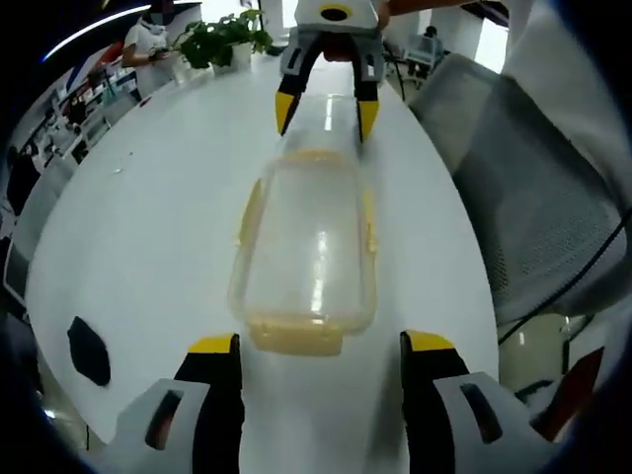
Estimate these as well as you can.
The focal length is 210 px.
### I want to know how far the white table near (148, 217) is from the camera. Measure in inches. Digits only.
7.7

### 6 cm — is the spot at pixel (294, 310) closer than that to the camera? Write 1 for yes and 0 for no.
0

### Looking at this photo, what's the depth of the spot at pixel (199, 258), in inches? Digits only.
6.6

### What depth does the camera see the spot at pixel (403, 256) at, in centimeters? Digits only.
17.2

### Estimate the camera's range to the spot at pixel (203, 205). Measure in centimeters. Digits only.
20.1

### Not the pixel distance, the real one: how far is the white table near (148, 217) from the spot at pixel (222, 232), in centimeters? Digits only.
12.4

